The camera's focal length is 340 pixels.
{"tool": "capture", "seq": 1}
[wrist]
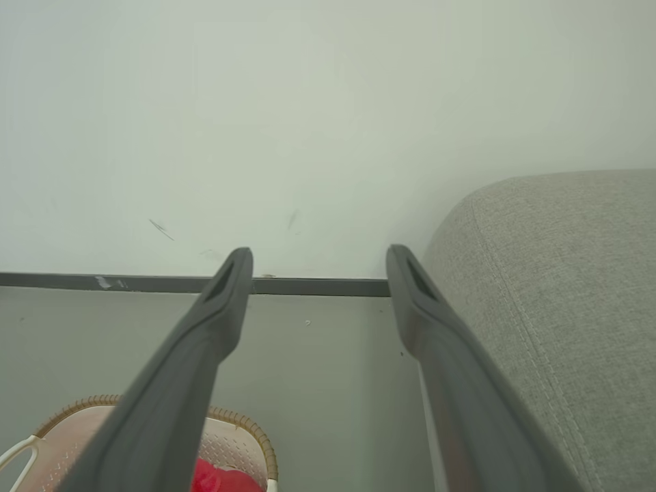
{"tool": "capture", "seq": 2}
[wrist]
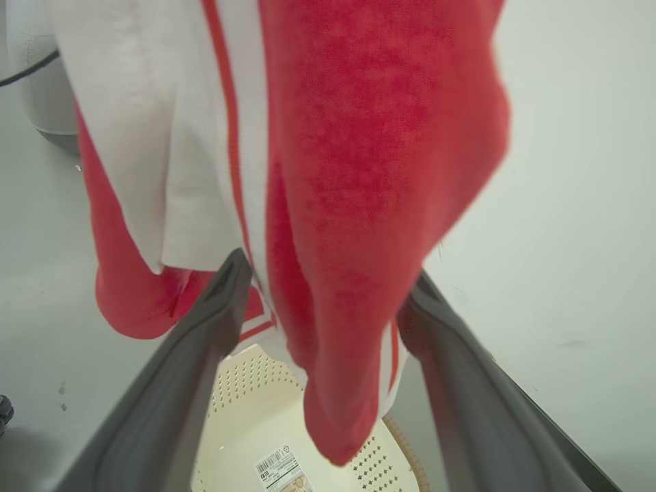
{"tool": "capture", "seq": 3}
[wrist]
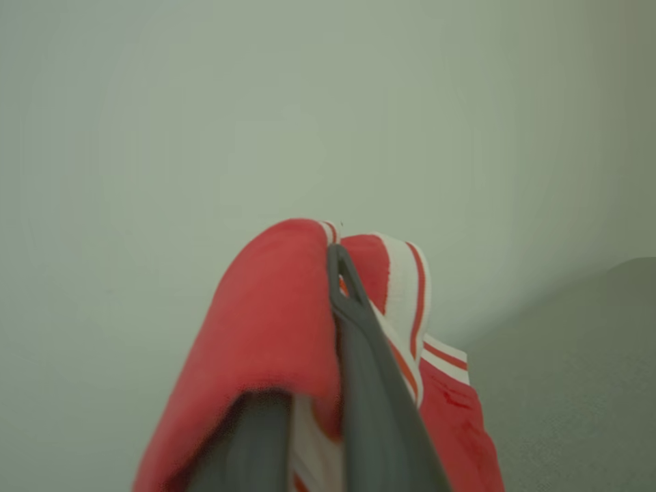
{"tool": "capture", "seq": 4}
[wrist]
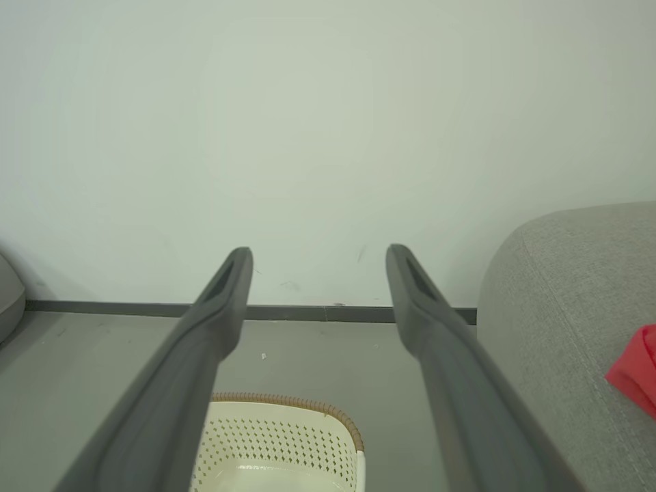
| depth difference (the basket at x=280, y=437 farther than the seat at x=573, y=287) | 181 millimeters |
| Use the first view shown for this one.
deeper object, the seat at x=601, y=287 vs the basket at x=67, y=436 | the basket |
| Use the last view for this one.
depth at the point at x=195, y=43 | 505 millimeters |
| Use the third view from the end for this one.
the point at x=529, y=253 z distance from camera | 532 millimeters |
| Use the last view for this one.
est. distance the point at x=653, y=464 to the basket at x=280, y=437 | 428 millimeters |
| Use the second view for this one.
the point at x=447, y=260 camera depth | 664 millimeters |
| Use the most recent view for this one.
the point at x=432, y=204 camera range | 589 millimeters |
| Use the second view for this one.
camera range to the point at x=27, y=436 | 429 millimeters |
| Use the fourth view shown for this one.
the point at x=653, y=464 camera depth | 197 millimeters |
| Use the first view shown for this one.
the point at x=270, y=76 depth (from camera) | 419 millimeters |
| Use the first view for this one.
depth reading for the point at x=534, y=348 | 214 millimeters |
